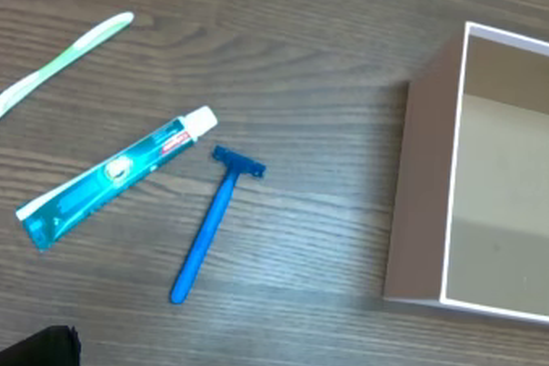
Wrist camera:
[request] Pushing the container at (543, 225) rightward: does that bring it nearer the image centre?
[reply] no
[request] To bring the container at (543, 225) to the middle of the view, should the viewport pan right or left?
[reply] right
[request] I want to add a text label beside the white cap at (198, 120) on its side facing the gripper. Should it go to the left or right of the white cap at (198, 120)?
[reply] right
